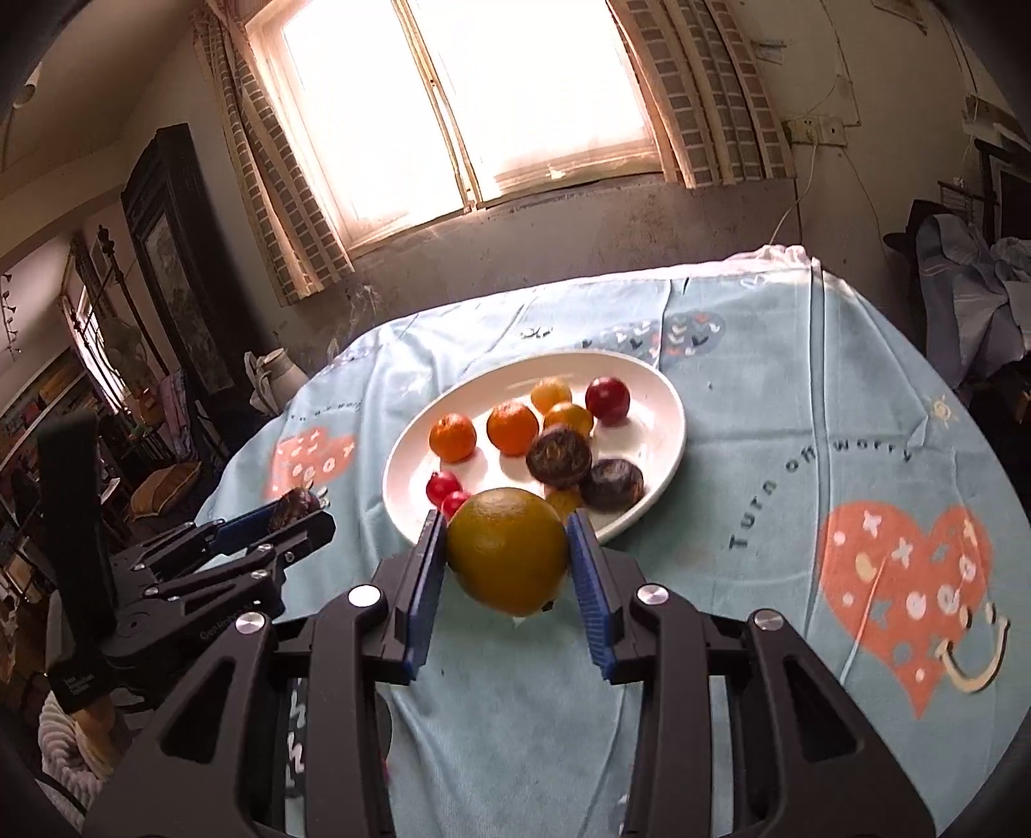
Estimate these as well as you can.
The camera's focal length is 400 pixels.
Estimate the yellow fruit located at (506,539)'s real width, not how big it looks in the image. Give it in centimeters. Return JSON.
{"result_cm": 3.7}
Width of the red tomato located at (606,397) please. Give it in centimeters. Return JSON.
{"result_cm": 4.0}
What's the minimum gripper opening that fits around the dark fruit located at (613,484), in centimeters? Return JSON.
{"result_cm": 4.2}
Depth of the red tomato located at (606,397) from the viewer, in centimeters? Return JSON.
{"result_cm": 32.3}
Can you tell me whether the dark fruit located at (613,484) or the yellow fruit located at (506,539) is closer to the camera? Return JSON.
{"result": "yellow fruit"}
